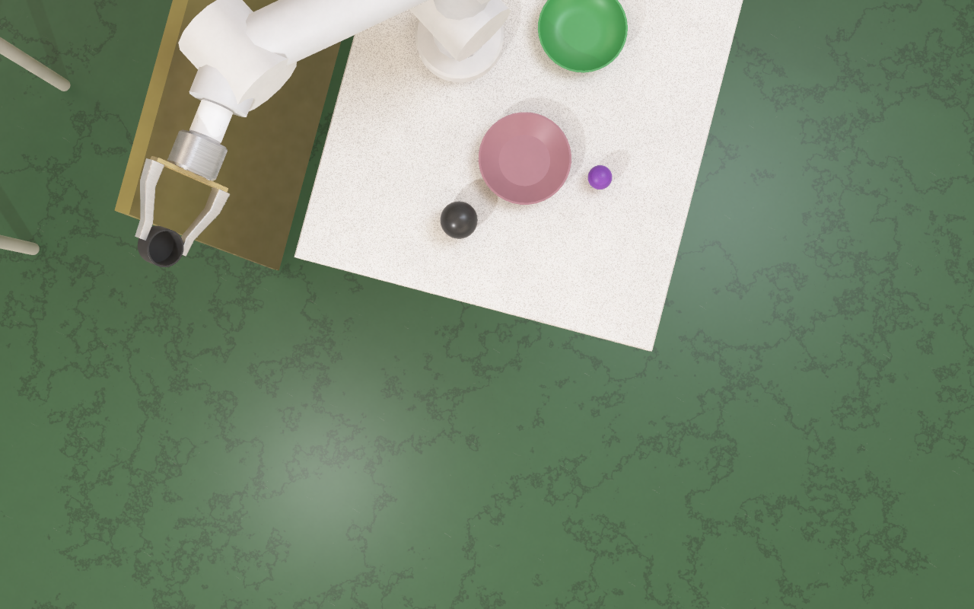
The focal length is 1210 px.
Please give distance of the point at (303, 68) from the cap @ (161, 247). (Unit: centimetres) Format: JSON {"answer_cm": 96}
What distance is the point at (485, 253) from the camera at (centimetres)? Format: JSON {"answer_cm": 184}
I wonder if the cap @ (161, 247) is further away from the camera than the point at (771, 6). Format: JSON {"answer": false}
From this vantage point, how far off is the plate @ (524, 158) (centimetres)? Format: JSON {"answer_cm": 184}
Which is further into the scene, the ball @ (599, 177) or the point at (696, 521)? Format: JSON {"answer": "point at (696, 521)"}
